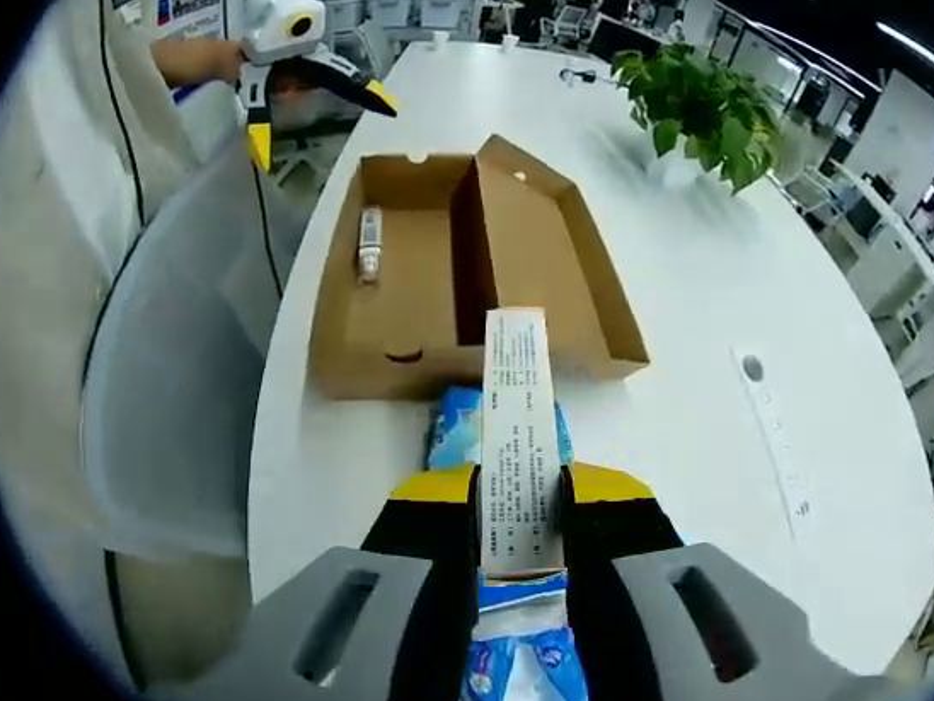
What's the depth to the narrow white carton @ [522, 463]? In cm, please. approximately 11.5 centimetres
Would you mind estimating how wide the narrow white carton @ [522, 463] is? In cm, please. approximately 2.6 centimetres
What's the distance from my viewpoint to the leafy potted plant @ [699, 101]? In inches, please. approximately 19.3 inches
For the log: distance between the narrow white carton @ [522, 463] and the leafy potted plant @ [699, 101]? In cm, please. approximately 63.3 centimetres
